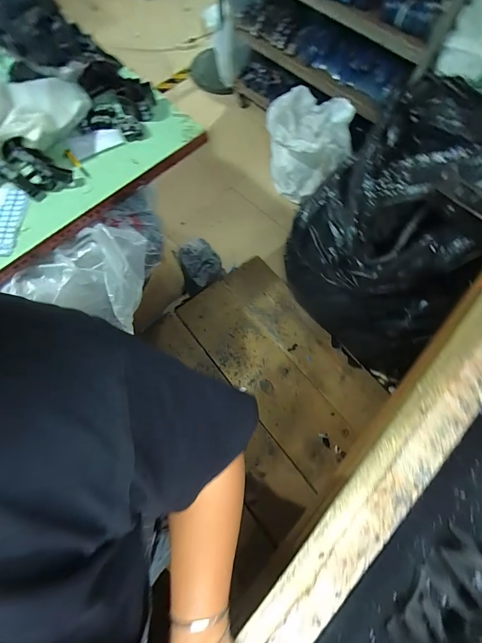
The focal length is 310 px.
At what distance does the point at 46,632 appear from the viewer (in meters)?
0.139

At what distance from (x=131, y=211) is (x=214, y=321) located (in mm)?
613

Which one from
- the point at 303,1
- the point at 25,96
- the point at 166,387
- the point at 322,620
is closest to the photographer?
the point at 166,387

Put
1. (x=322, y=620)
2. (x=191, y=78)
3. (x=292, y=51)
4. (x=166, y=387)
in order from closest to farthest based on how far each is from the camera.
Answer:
(x=166, y=387) → (x=322, y=620) → (x=292, y=51) → (x=191, y=78)

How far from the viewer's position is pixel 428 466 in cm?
44.5

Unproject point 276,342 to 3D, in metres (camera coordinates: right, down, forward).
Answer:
(0.161, 0.094, 1.417)

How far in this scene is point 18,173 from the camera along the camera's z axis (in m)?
0.843

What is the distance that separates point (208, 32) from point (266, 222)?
3.519 feet

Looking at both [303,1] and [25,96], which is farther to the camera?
[303,1]

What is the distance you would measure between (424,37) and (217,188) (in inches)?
39.39

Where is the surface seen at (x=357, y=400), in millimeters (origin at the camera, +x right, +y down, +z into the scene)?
(497, 336, 1320)

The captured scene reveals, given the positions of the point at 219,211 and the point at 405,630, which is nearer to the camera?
the point at 405,630

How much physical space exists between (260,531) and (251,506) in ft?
0.347

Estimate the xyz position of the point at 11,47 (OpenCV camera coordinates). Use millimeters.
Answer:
(-651, -779, 880)

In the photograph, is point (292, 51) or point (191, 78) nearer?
point (292, 51)

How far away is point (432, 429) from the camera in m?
0.458

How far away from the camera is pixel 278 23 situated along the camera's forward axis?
55.08 inches

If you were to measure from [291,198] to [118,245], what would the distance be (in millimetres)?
1145

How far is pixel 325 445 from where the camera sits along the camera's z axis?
1261 mm

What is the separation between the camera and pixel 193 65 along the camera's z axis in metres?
1.806

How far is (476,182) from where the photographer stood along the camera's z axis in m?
0.684

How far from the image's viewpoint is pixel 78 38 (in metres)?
0.865

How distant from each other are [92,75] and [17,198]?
40.3cm
